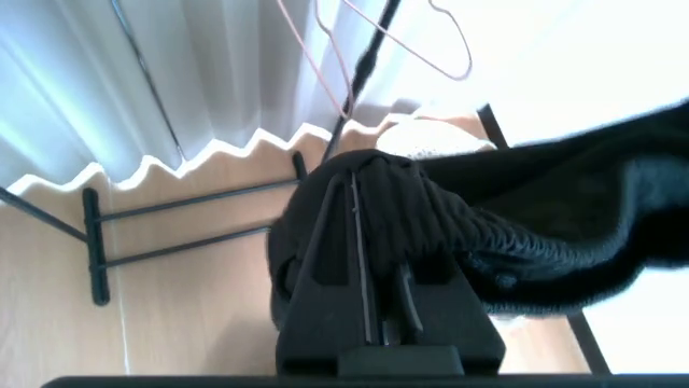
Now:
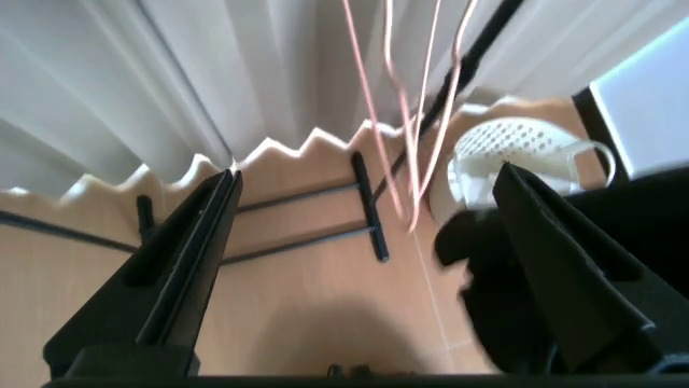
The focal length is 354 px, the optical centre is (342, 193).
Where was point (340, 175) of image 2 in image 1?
[282, 172]
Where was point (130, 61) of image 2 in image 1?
[93, 52]
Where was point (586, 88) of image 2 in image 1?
[487, 106]
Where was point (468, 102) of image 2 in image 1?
[392, 112]
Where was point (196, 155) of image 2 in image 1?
[146, 156]
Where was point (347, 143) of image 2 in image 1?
[288, 144]
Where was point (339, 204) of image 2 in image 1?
[281, 197]
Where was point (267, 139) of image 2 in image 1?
[215, 140]
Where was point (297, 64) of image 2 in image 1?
[243, 65]
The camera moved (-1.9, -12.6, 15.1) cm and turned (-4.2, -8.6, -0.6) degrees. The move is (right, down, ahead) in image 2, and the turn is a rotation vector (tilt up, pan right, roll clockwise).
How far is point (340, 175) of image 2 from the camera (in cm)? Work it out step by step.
Same point in image 1: (282, 172)
Lens distortion: small
With the camera's turn undone = (282, 172) rotated by (4.2, 8.6, 0.6) degrees = (336, 146)
Shift in y = 146 - 175 = -29 px
Pixels from centre = 146 - 193 = -47 px
Depth = (focal length × move down - pixels from centre × move ahead) / shift = (354 × (-12.6) - (-47) × 15.1) / (-29) = (-4460.4 - (-709.7)) / (-29) = -3750.7 / (-29) = 129.3 cm
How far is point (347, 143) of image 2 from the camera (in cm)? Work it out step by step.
Same point in image 1: (288, 144)
Lens distortion: small
With the camera's turn undone = (288, 144) rotated by (4.2, 8.6, 0.6) degrees = (342, 118)
Shift in y = 118 - 143 = -25 px
Pixels from centre = 118 - 193 = -75 px
Depth = (focal length × move down - pixels from centre × move ahead) / shift = (354 × (-12.6) - (-75) × 15.1) / (-25) = (-4460.4 - (-1132.5)) / (-25) = -3327.9 / (-25) = 133.1 cm
